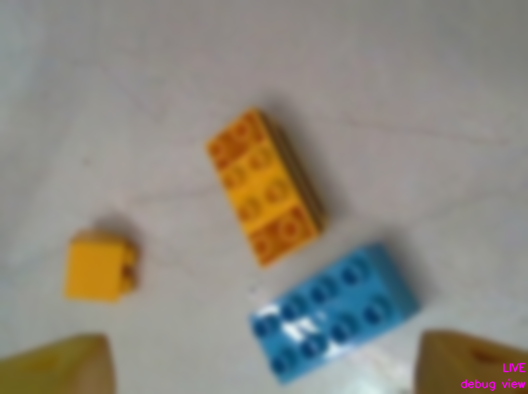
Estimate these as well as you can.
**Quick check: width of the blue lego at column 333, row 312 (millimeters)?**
about 31 mm

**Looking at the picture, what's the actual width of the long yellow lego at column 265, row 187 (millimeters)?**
about 35 mm

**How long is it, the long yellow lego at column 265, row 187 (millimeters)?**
about 62 mm

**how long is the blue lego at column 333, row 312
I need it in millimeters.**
about 66 mm

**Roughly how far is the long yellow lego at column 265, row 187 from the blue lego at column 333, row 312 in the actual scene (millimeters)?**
about 57 mm

